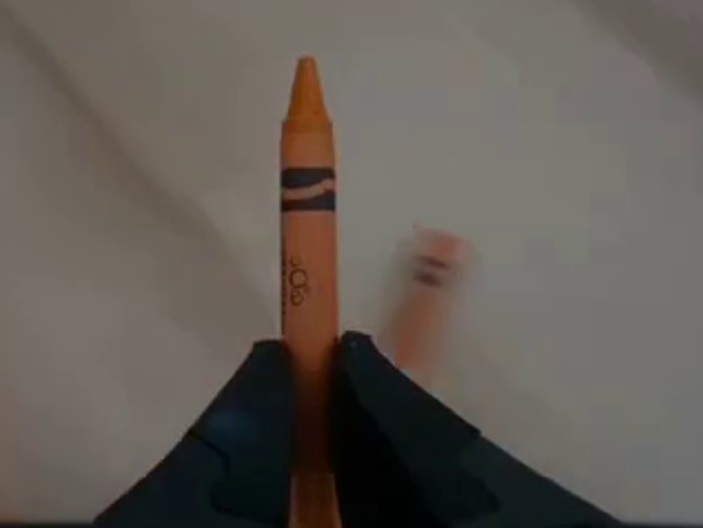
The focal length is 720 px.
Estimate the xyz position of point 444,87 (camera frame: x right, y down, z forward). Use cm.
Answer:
(2.3, -4.5, 18.9)

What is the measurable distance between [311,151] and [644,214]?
0.104m

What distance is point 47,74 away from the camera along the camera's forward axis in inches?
7.99

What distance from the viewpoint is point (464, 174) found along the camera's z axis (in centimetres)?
18.5

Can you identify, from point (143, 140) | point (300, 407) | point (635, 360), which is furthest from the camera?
point (143, 140)

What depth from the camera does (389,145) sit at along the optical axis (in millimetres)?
188

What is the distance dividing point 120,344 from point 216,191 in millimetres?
49

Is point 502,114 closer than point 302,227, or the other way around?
point 302,227

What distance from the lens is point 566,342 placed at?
0.177 metres

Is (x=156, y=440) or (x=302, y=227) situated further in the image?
(x=156, y=440)

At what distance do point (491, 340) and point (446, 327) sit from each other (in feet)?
0.035

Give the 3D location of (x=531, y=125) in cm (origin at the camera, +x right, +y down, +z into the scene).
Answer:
(4.3, -3.4, 18.5)

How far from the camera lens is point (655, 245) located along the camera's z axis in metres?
0.178

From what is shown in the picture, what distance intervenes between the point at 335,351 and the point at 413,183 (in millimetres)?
95

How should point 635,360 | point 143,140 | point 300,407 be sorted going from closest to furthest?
point 300,407, point 635,360, point 143,140

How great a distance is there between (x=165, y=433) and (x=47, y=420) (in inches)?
1.36

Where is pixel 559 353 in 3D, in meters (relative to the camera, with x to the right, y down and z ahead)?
(0.047, 0.021, 0.177)

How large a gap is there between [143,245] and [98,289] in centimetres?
1.8

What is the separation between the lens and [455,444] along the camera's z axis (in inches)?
2.86

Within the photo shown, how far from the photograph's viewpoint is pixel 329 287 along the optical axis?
0.338 feet

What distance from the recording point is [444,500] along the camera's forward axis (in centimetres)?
6.3

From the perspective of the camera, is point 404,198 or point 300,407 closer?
point 300,407

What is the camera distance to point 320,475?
0.324 feet
